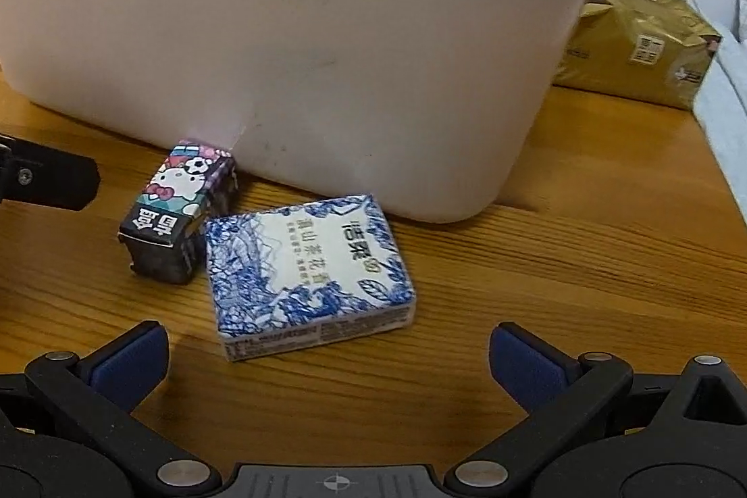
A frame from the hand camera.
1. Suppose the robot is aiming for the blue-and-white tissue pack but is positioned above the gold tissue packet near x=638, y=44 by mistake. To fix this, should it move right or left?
left
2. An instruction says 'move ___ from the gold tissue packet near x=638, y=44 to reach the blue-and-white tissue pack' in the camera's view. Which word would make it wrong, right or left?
right
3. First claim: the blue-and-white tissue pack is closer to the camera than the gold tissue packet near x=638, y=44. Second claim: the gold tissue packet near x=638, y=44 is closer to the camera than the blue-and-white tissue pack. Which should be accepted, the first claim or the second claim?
the first claim
